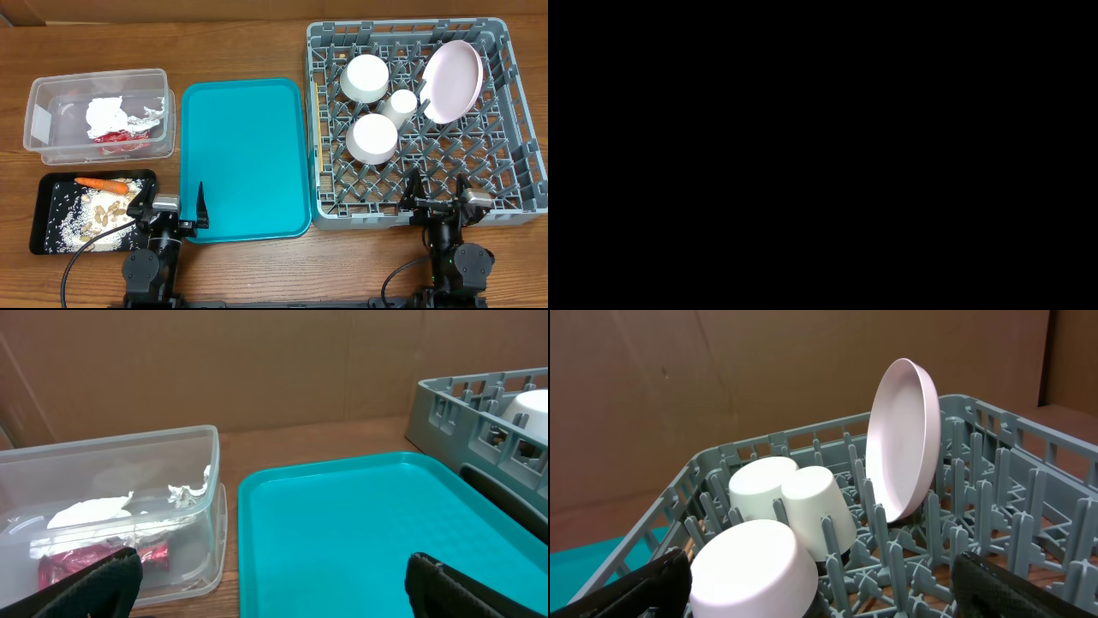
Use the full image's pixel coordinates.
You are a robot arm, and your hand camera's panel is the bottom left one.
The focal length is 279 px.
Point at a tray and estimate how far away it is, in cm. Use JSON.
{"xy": [368, 533], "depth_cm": 32.4}
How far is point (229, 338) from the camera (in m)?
0.52
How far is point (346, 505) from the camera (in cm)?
36.9
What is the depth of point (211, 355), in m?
0.54
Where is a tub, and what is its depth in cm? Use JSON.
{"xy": [128, 507], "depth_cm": 38.4}
